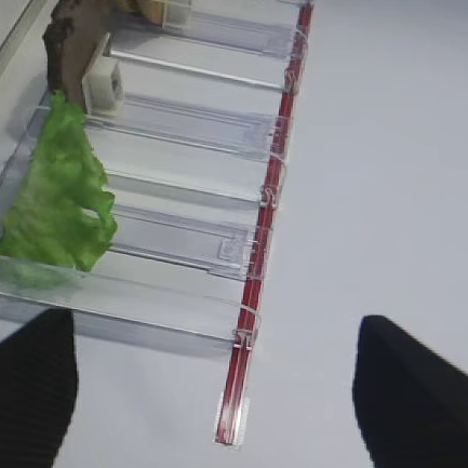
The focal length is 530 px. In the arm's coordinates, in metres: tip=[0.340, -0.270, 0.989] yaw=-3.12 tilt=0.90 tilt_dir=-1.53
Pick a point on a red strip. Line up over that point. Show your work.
Red strip: pixel (234, 397)
Going straight down, the gripper lands at: (226, 453)
Error right in the image: about 0.004 m
Error up in the image: about 0.029 m
Image right, in the arm's axes = (cos(yaw), sin(yaw)) = (cos(-3.12), sin(-3.12)) = (-1.000, -0.022)
Image up, in the arm's axes = (-sin(yaw), cos(yaw)) = (0.022, -1.000)
Move = error right * image right + error up * image up = 0.004 * (-1.000, -0.022) + 0.029 * (0.022, -1.000) = (-0.003, -0.029) m
New position = tip + move = (0.340, -0.270) + (-0.003, -0.029) = (0.337, -0.299) m
Length of the move = sqrt((-0.003)^2 + (-0.029)^2) = 0.029 m
Lined up to begin with (within 0.02 m)? 0.029 >= 0.02, so no
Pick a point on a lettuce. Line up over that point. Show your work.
Lettuce: pixel (58, 224)
Going straight down, the gripper lands at: (226, 453)
Error right in the image: about -0.095 m
Error up in the image: about 0.113 m
Image right, in the arm's axes = (cos(yaw), sin(yaw)) = (cos(-3.12), sin(-3.12)) = (-1.000, -0.022)
Image up, in the arm's axes = (-sin(yaw), cos(yaw)) = (0.022, -1.000)
Move = error right * image right + error up * image up = -0.095 * (-1.000, -0.022) + 0.113 * (0.022, -1.000) = (0.097, -0.111) m
New position = tip + move = (0.340, -0.270) + (0.097, -0.111) = (0.437, -0.381) m
Length of the move = sqrt(0.097^2 + (-0.111)^2) = 0.147 m
Lined up to begin with (within 0.02 m)? 0.147 >= 0.02, so no
